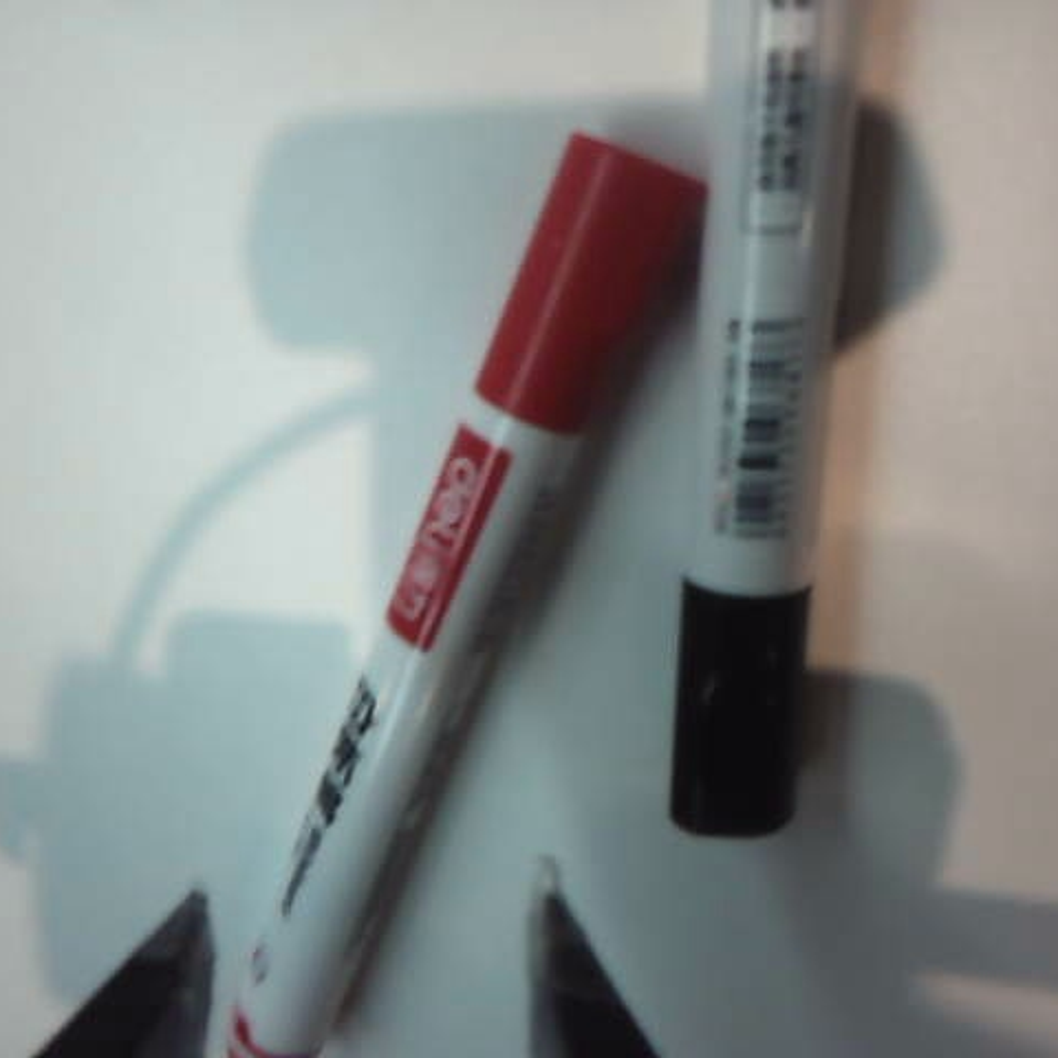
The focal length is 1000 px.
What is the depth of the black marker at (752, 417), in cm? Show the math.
True size ≈ 1.3 cm
Edge pixels: (699, 414), (820, 421)
Apparent size = √((820 − 699)² + (421 − 414)²) = 121 px
Distance = focal length × true size / apparent size = 1000 × 1.3 / 121 = 10.7 cm
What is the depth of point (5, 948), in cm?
18.5
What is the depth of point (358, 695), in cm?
13.5
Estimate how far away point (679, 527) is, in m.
0.13
